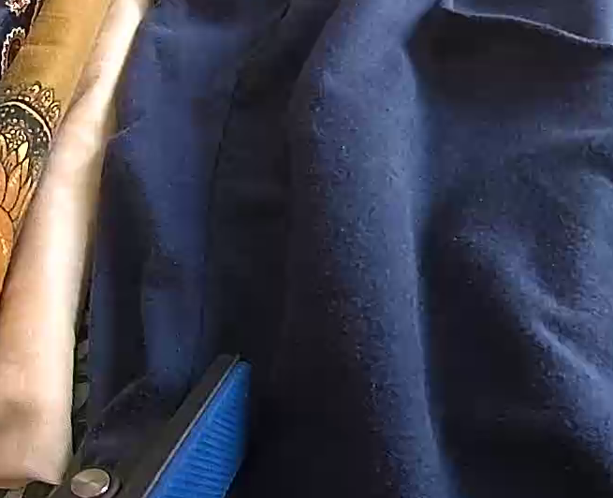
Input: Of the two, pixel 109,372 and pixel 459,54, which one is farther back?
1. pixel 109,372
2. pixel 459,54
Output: 2
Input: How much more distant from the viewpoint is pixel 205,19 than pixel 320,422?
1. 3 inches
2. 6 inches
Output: 1
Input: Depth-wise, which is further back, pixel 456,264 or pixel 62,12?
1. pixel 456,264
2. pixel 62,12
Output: 2
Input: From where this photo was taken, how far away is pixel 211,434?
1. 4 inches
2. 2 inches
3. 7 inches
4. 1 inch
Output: 1
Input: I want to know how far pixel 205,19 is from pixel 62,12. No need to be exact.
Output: 2 inches
